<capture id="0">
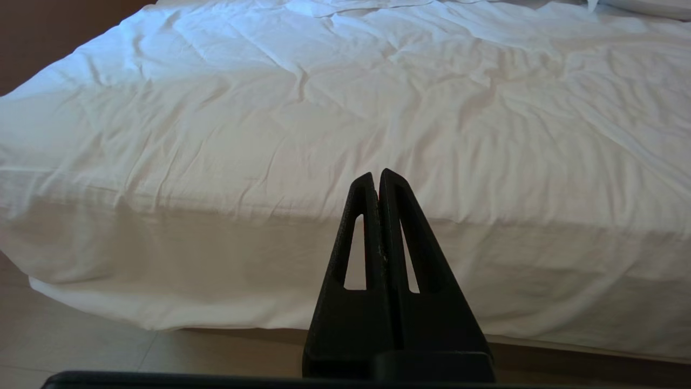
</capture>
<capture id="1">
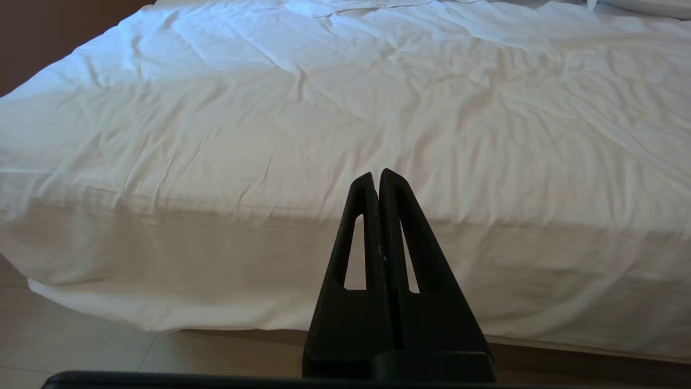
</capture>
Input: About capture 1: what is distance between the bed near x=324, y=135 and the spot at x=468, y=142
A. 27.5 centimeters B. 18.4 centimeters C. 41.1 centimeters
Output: B
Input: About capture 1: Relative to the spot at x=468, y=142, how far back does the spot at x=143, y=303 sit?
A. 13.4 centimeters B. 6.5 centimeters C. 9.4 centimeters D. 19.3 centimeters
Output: A
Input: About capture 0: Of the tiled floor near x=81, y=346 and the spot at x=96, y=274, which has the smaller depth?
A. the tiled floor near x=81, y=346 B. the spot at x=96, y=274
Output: B
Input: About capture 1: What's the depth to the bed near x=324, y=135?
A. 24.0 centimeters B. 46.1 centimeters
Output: B
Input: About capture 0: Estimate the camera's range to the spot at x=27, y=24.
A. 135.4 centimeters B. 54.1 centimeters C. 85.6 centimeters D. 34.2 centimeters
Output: A
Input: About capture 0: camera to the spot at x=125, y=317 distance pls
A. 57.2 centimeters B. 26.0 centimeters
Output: A
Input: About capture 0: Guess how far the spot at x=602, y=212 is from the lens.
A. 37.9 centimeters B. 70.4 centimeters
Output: A
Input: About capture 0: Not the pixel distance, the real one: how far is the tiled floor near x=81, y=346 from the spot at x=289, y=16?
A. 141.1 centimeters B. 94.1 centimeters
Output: B
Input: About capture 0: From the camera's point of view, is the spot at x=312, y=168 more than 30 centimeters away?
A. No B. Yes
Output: B
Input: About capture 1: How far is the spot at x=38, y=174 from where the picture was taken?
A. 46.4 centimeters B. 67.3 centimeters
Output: A
